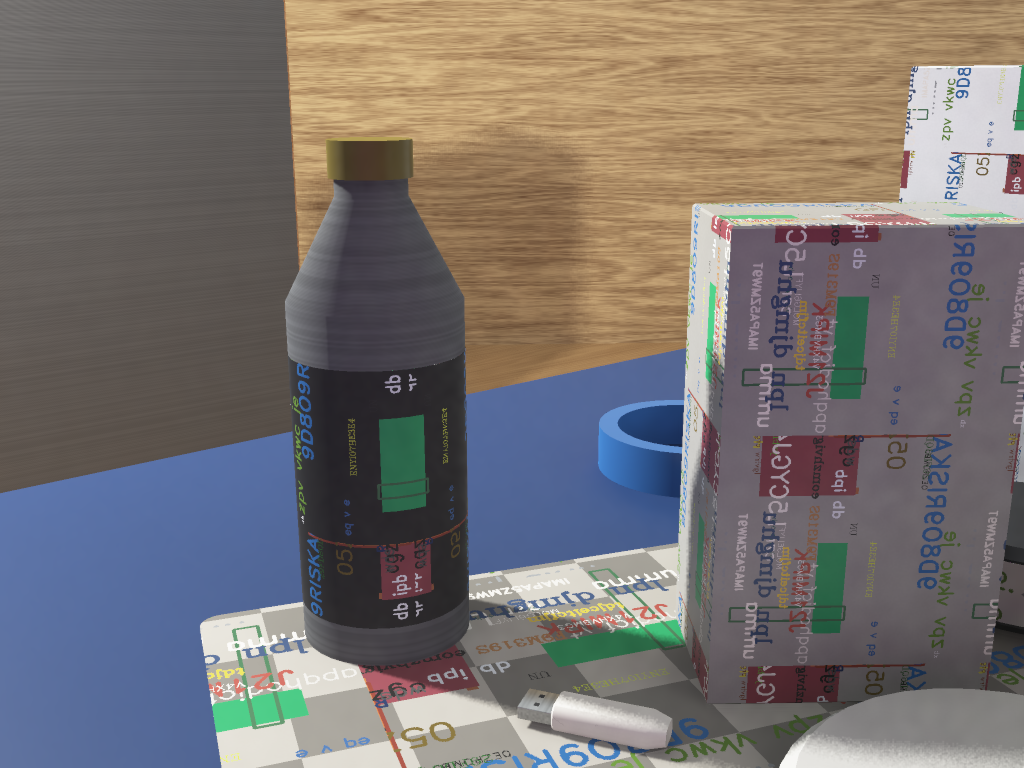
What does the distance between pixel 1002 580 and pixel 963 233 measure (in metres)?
0.154

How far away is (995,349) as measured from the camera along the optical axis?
336 mm

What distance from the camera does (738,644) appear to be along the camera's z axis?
362 millimetres

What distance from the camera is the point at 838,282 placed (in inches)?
12.95

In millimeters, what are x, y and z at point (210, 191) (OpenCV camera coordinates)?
(-447, -285, 1599)

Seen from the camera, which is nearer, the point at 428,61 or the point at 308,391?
the point at 308,391

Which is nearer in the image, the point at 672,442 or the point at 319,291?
the point at 319,291

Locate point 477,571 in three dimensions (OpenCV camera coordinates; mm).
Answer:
(-15, 82, 469)

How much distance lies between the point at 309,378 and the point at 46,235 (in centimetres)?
125.2

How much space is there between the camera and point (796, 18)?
141.79 inches

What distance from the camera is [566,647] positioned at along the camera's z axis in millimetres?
406

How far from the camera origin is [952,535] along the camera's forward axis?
35.3 cm

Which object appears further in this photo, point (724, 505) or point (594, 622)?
point (594, 622)

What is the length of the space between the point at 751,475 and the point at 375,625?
0.145m

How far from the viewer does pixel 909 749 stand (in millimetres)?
313

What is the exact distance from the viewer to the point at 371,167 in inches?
14.26

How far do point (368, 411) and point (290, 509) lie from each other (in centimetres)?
19.0
